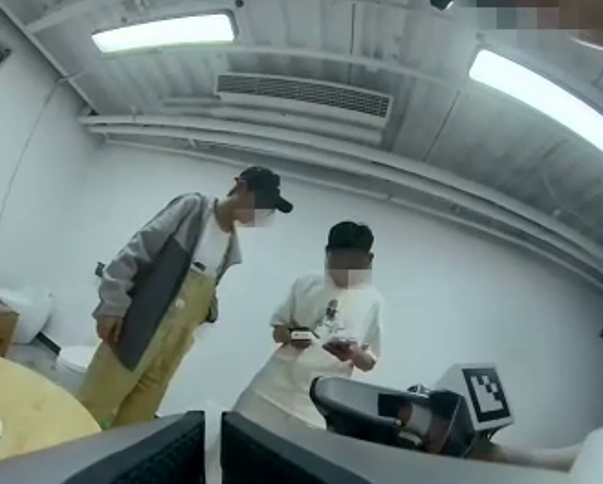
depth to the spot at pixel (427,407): 0.23m
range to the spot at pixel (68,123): 2.33m
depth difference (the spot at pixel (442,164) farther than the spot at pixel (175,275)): 1.46m
